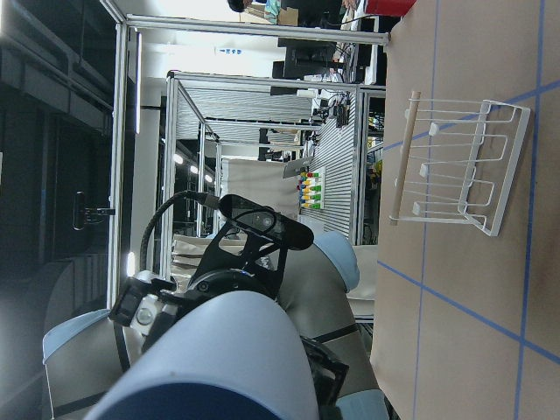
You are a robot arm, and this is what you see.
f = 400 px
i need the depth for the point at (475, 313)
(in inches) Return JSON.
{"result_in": 31.2}
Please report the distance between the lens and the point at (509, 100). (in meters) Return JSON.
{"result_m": 0.705}
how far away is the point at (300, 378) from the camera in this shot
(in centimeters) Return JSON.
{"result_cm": 13.0}
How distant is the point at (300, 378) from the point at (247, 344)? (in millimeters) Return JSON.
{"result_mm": 20}
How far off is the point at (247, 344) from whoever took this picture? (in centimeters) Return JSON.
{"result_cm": 13.2}
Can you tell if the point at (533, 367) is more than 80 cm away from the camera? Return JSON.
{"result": false}
